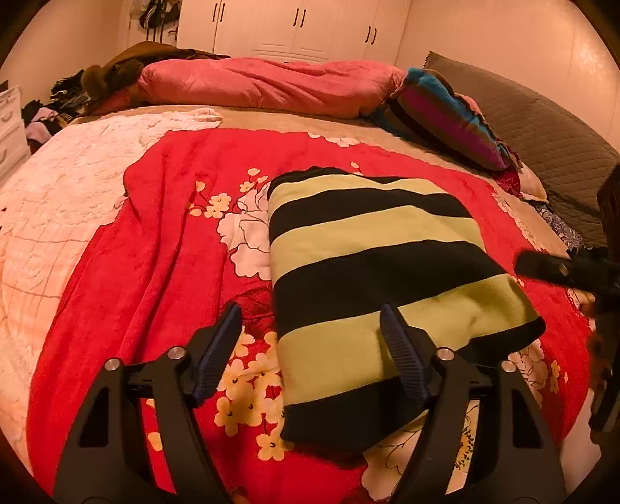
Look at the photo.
<question>The point at column 291, row 226 is less than 80 mm from camera, true?</question>
<answer>Nope</answer>
<question>The point at column 483, row 326 is less than 260 mm from camera, true?</question>
<answer>Yep</answer>
<question>The point at column 434, row 171 is less than 300 mm from camera, true?</question>
<answer>Nope</answer>
<question>The point at column 331, row 404 is less than 200 mm from camera, true?</question>
<answer>Yep</answer>
<question>The point at column 216, row 138 is less than 200 mm from camera, true?</question>
<answer>Nope</answer>
